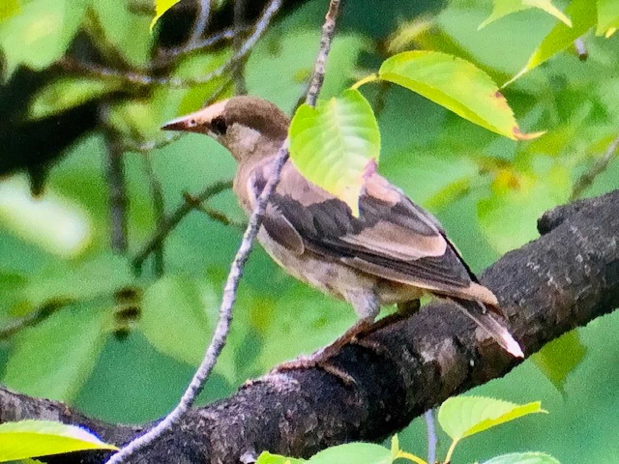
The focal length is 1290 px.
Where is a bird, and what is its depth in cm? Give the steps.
Location: (342, 236)
Endpoints: (186, 115), (523, 355)
Span in the image = √((523 − 186)² + (355 − 115)²) = 414 px
Actual span ≈ 20.9 cm
Distance from the camera = focal length × actual span ÷ span in the image = 1290 × 20.9 ÷ 414 = 65.1 cm
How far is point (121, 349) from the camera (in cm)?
85.2
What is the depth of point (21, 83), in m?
0.833
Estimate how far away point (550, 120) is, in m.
0.726
